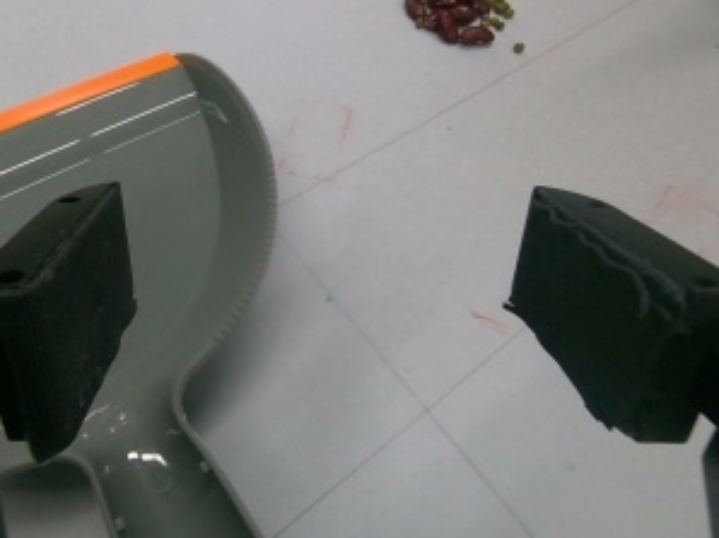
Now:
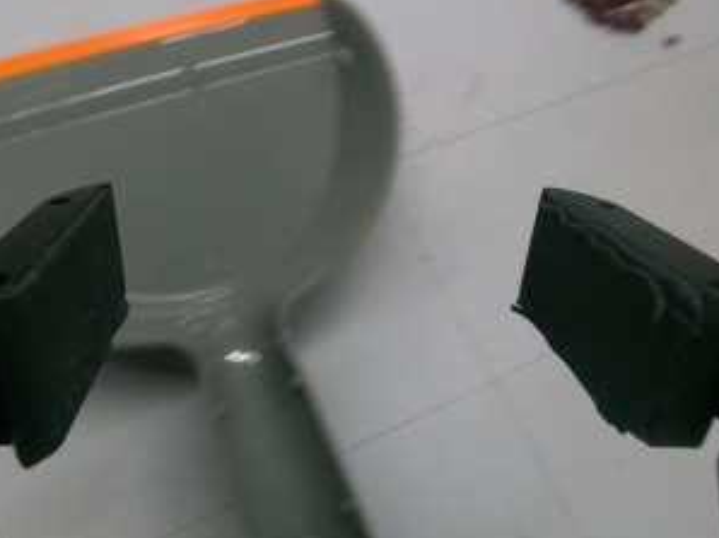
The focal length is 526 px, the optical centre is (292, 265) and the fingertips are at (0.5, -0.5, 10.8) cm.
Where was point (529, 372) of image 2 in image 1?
[458, 395]
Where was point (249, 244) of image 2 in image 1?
[139, 326]
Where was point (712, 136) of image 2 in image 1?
[576, 127]
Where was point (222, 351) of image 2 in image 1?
[114, 455]
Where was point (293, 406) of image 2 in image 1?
[209, 494]
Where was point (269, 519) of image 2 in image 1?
out of view
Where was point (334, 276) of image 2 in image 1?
[230, 339]
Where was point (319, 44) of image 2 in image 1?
[190, 103]
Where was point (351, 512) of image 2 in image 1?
out of view
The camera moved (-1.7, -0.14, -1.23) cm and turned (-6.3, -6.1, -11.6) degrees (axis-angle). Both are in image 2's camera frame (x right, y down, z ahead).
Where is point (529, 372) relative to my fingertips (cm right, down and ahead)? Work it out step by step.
In image 1: (458, 395)
Lens distortion: small
Without the rotation = (458, 395) rotated by (6.3, 6.1, 11.6) degrees = (492, 376)
Shift in x = 492 - 529 = -37 px
Pixels from centre = 492 - 292 = 200 px
Depth = (focal length * move right - pixels from centre * move ahead) / shift = (526 * (-1.7) - 200 * (-1.23)) / (-37) = (-894.2 - (-246)) / (-37) = -648.2 / (-37) = 17.5 cm
Right of the camera = (x - centre x) * depth / focal length = (529 - 292) * 17.5 / 526 = 7.9 cm
Down from the camera = (y - centre y) * depth / focal length = (372 - 265) * 17.5 / 526 = 3.6 cm
From the fingertips = (right, down, depth) - fingertips = (7.9, 3.6, 17.5) - (0.5, -0.5, 10.8) = (7.4, 4.1, 6.7) cm
Between the fingers? no
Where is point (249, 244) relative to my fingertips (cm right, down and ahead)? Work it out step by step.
In image 1: (139, 326)
Lens distortion: small
Without the rotation = (139, 326) rotated by (6.3, 6.1, 11.6) degrees = (195, 242)
Shift in x = 195 - 249 = -54 px
Pixels from centre = 195 - 292 = -97 px
Depth = (focal length * move right - pixels from centre * move ahead) / shift = (526 * (-1.7) - (-97) * (-1.23)) / (-54) = (-894.2 - 119.31) / (-54) = -1013.51 / (-54) = 18.8 cm
Right of the camera = (x - centre x) * depth / focal length = (249 - 292) * 18.8 / 526 = -1.5 cm
Down from the camera = (y - centre y) * depth / focal length = (244 - 265) * 18.8 / 526 = -0.8 cm
From the fingertips = (right, down, depth) - fingertips = (-1.5, -0.8, 18.8) - (0.5, -0.5, 10.8) = (-2.0, -0.3, 8.0) cm
Between the fingers? no
